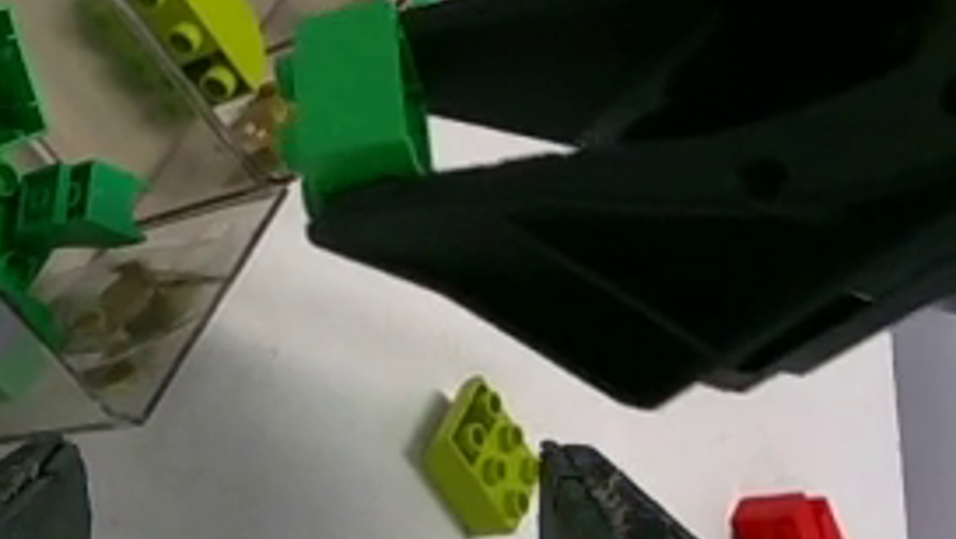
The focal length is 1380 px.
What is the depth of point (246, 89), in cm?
39.4
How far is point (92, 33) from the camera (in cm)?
33.0
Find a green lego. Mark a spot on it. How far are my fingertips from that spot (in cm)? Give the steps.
Where the fingertips would meet: at (309, 471), depth ≈ 14.9 cm
Green lego: at (481, 463), depth ≈ 47.3 cm
Ahead = object depth − fingertip depth = 47.3 − 14.9 = 32.4 cm
Right of the fingertips ≈ 4.7 cm
Down from the fingertips ≈ 3.4 cm
Straight-line distance = √(ahead² + right² + down²) = √(32.4² + 4.7² + 3.4²) = 32.9 cm
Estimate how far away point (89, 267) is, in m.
0.363
